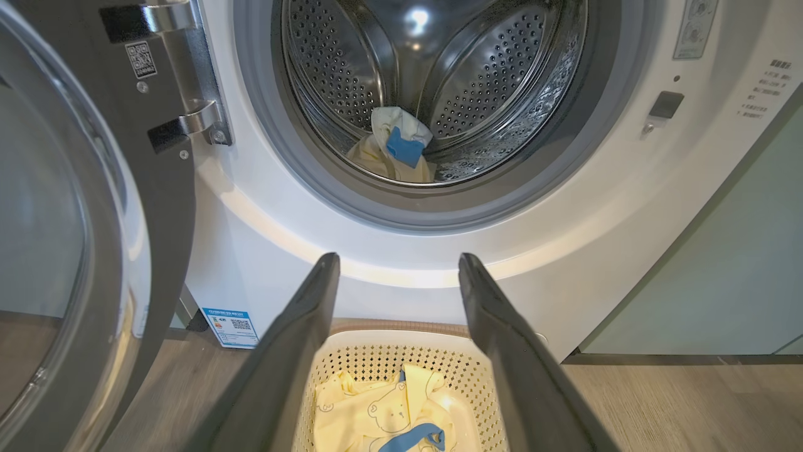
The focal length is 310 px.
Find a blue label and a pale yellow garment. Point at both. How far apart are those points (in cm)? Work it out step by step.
Blue label: pixel (229, 322), depth ≈ 45.8 cm
Pale yellow garment: pixel (366, 412), depth ≈ 44.3 cm
Offset across the image ≈ 24.4 cm
Depth offset = 45.8 - 44.3 = 1.5 cm
Total distance = √(offset across the image² + depth offset²) = √(24.4² + 1.5²) = 24.4 cm
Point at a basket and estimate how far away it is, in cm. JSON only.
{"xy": [369, 353], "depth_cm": 46.7}
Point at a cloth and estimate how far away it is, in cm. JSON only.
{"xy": [386, 152], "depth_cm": 52.2}
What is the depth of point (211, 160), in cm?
30.2
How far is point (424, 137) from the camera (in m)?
0.54
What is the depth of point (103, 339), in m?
0.17
